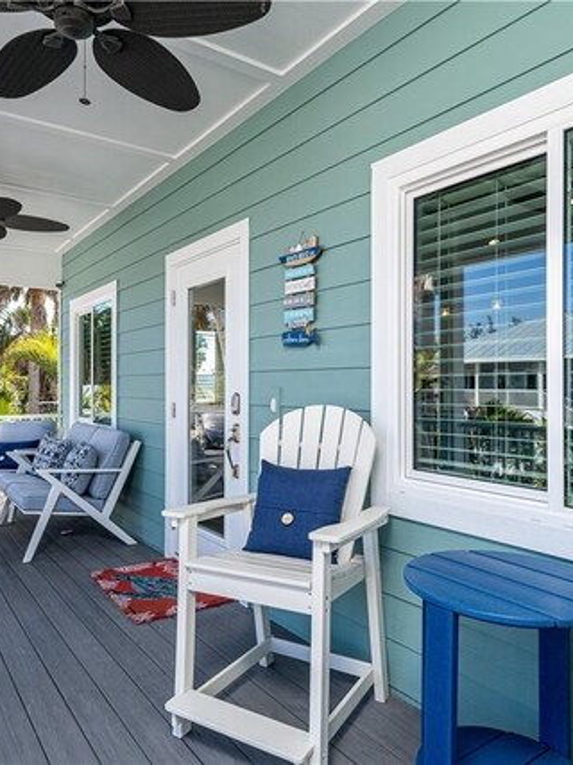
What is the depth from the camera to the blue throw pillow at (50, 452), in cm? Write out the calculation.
Edges: (31, 469), (69, 441)
True size across the view ≈ 41.0 cm
Size in pixels = √((69 − 31)² + (469 − 441)²) = 47 px
Focal length ≈ 560 px
Depth = focal length × true size ÷ size in pixels = 560 × 41.0 ÷ 47 = 488.5 cm
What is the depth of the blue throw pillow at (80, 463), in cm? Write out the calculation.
Edges: (87, 443), (70, 489)
True size across the view ≈ 39.2 cm
Size in pixels = √((87 − 70)² + (489 − 443)²) = 49 px
Depth = focal length × true size ÷ size in pixels = 560 × 39.2 ÷ 49 = 448.0 cm
